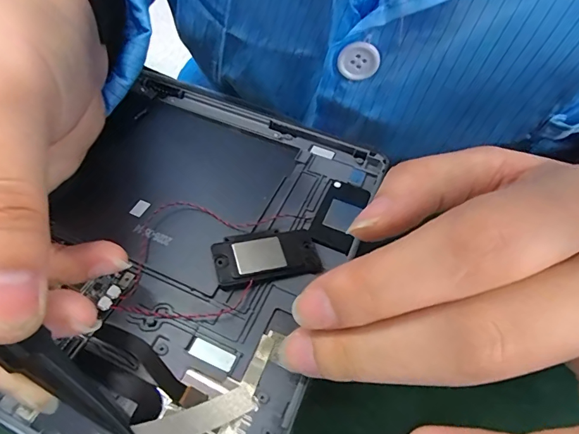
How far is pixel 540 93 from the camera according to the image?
193 millimetres

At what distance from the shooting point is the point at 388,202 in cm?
13.3

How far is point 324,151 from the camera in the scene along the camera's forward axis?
21.1 centimetres

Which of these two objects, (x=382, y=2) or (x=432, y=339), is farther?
(x=382, y=2)

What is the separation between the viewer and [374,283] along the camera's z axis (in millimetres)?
97

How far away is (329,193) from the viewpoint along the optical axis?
188 millimetres

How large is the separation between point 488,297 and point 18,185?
0.109 meters

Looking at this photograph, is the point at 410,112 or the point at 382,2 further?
the point at 410,112

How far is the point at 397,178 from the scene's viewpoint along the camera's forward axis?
13.8cm

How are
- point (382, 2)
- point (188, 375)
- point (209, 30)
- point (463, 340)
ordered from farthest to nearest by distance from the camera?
point (209, 30) > point (382, 2) > point (188, 375) > point (463, 340)

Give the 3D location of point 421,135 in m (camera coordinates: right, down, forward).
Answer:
(0.070, -0.044, 0.228)

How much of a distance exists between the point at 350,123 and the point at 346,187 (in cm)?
6.0

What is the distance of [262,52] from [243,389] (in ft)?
0.583

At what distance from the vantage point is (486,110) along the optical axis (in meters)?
0.206

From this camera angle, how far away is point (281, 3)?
21.6 centimetres

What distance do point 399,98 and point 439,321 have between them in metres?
0.142

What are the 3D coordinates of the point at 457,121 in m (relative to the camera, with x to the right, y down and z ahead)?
(0.084, -0.048, 0.215)

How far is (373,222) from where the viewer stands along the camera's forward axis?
0.129 metres

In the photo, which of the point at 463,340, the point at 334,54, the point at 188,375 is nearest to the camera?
the point at 463,340

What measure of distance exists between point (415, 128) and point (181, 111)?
0.126 m

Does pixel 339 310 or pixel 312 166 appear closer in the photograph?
pixel 339 310

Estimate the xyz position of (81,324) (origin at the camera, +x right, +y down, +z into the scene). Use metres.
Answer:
(-0.055, 0.028, 0.104)
